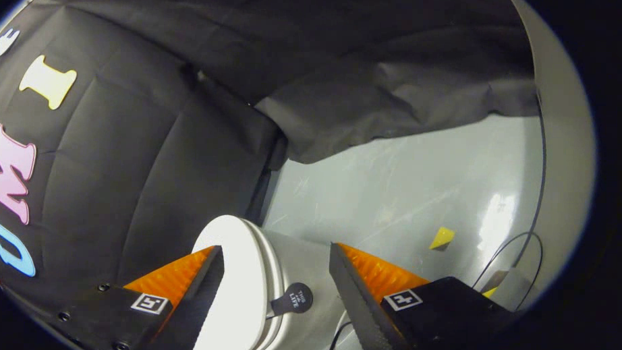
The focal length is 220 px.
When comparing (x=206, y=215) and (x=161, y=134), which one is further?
(x=206, y=215)

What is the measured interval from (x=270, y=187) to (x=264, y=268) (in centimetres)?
66.1

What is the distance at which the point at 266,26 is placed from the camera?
1.501 ft

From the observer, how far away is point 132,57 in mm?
438

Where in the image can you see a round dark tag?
(294, 300)

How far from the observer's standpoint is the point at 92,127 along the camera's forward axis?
39.9cm

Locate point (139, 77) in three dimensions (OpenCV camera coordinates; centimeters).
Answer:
(-53.5, -35.5, 47.7)

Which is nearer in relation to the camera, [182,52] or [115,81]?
[115,81]

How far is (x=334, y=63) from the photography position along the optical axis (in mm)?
566

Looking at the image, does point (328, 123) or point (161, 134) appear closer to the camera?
point (161, 134)

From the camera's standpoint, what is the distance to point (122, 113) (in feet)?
1.52

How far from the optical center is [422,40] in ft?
1.33

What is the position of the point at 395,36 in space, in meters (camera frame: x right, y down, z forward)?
(0.236, -0.395, 0.428)

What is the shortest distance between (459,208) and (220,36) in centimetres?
80.8

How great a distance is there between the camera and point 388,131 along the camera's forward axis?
0.61 m

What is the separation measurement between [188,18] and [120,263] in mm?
947

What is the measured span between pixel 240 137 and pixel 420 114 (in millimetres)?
604

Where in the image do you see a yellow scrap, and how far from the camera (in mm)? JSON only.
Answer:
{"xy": [441, 238], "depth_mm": 388}

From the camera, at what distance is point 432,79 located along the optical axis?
46.7cm
